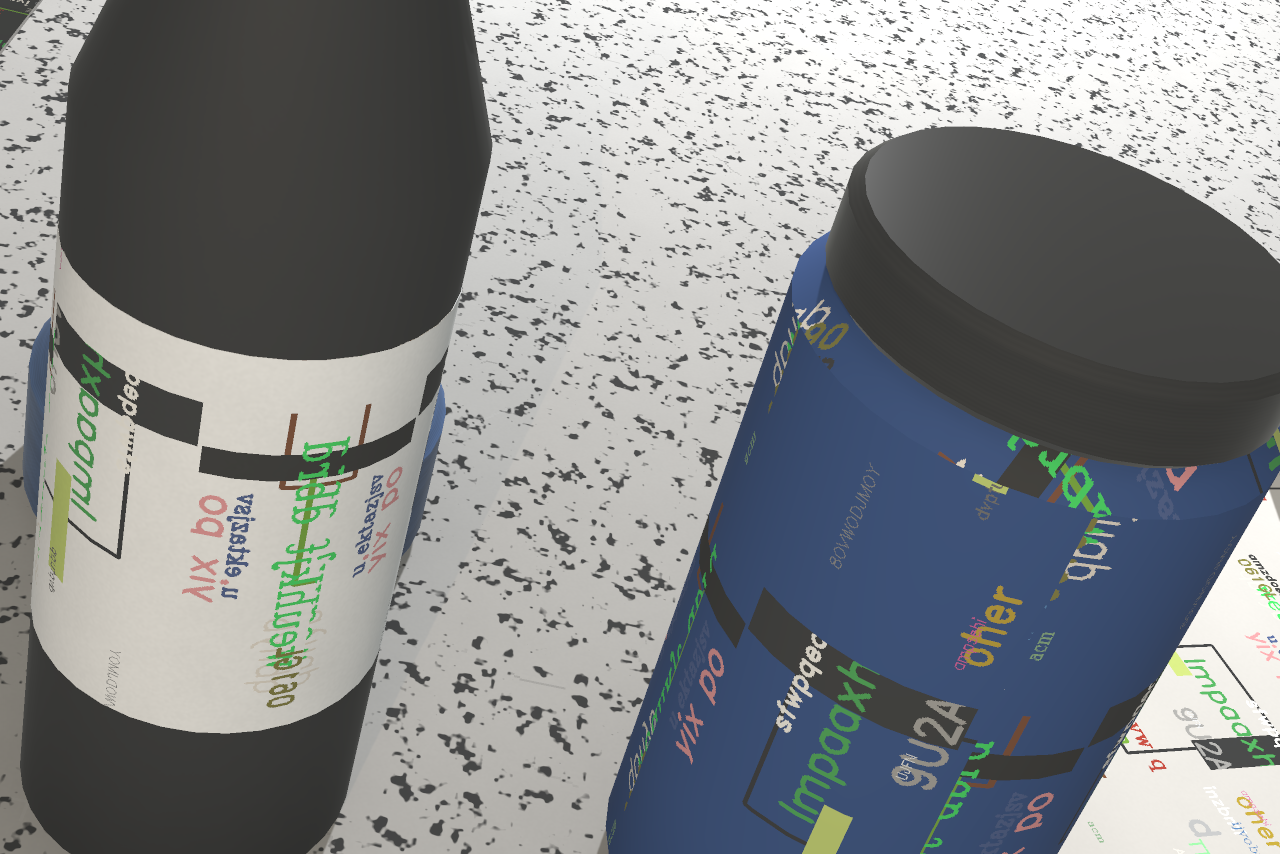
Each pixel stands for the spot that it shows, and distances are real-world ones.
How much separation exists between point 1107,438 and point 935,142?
63 mm

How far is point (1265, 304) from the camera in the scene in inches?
10.42

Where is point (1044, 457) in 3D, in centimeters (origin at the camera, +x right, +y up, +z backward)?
(5.6, -0.4, -24.6)

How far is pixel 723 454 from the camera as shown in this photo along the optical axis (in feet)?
1.50

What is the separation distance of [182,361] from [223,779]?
0.276 feet

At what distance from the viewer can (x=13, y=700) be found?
337 mm

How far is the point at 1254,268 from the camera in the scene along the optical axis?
27.4 centimetres

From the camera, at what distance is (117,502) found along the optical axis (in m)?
0.27

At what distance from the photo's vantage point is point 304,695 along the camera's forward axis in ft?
0.96

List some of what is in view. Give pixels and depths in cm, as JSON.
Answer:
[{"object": "jar", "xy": [961, 509], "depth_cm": 25.0}]

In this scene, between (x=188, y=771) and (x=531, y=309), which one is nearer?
(x=188, y=771)

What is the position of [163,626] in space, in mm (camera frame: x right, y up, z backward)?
(-73, -31, -276)

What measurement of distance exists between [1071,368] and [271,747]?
14.6 cm

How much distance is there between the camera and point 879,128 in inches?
25.35

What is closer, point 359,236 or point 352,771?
point 359,236

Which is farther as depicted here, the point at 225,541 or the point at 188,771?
the point at 188,771

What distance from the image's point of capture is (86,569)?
0.905 ft

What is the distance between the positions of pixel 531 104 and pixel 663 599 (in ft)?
0.78
